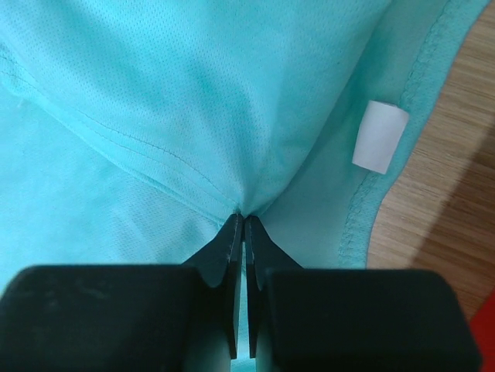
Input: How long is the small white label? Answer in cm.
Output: Roughly 2.5 centimetres at its longest.
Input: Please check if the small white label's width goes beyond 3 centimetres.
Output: no
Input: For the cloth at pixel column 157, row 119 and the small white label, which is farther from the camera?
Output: My answer is the cloth.
